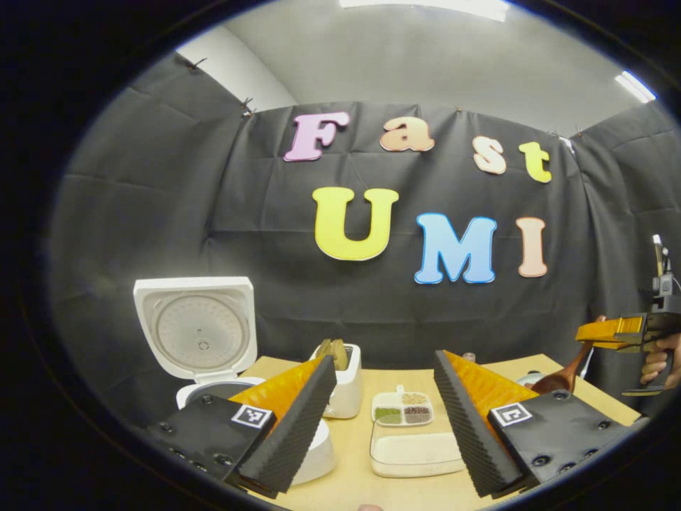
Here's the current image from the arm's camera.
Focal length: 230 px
- the surface at (285,133)/the rice cooker located at (199,341) closer to camera: rice cooker located at (199,341)
- camera depth of the surface at (191,291) (millimeters): 358
- the surface at (255,123) vs the surface at (320,408) closest: surface at (320,408)
- line length the surface at (285,133) to the rice cooker located at (199,341) (millimeters): 1101
- camera range to the surface at (395,358) (millimeters): 864
- the surface at (395,358)–the surface at (547,181) distance (millimeters): 1291
- dist the surface at (547,306) to the surface at (191,291) (millimeters): 1373
- range to the surface at (547,306) (millimeters): 745
